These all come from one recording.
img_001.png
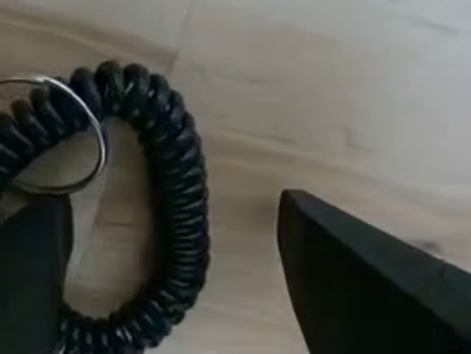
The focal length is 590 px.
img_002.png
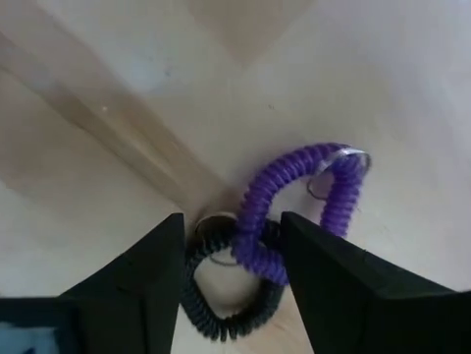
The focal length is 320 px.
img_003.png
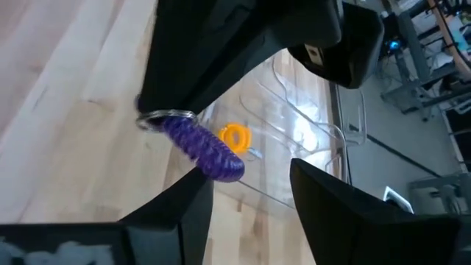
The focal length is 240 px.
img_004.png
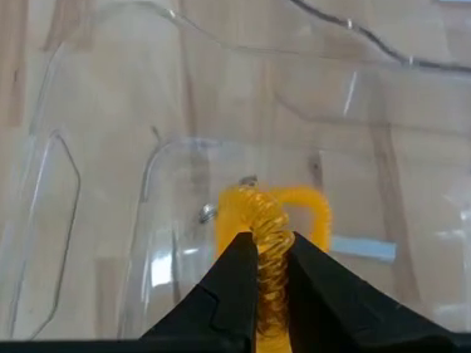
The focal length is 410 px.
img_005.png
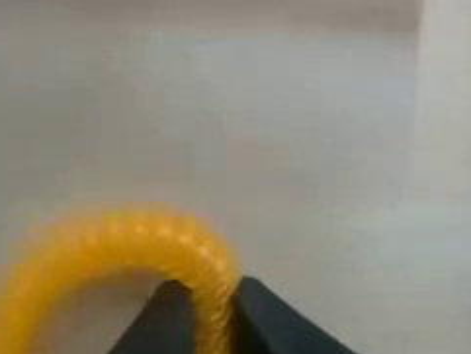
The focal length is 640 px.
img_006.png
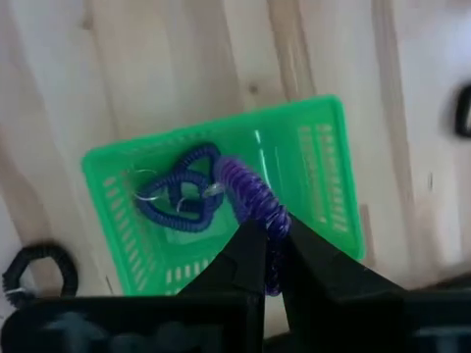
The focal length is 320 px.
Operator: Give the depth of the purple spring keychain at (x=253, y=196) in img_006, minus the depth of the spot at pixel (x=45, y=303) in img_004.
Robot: -111 mm.
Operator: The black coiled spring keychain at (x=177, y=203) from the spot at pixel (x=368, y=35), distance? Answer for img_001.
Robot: Around 44 mm.
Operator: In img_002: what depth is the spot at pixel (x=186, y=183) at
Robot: Around 118 mm.
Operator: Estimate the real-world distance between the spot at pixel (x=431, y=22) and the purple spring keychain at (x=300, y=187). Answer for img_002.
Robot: Around 68 mm.
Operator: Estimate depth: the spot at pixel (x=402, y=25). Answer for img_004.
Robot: Around 259 mm.
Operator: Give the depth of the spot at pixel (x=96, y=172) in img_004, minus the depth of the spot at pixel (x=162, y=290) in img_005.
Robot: 137 mm.
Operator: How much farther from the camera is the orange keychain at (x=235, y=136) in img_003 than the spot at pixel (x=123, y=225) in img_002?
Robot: 286 mm.
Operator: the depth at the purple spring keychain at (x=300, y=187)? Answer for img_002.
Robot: Around 124 mm.
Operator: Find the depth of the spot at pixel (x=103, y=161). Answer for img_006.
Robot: Around 182 mm.
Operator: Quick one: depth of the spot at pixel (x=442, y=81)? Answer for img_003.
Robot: Around 3279 mm.
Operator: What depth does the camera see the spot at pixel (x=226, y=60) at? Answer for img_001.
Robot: Around 100 mm.
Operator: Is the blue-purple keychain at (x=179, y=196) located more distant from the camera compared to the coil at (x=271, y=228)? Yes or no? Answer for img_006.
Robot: Yes.
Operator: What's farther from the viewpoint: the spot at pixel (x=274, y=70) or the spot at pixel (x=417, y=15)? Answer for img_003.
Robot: The spot at pixel (x=417, y=15).
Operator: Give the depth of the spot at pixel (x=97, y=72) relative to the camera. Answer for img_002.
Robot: Around 101 mm.
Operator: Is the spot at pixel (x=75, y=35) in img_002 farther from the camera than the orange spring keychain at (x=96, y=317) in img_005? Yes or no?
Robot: No.
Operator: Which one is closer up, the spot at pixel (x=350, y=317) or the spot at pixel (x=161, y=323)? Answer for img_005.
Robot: The spot at pixel (x=161, y=323).
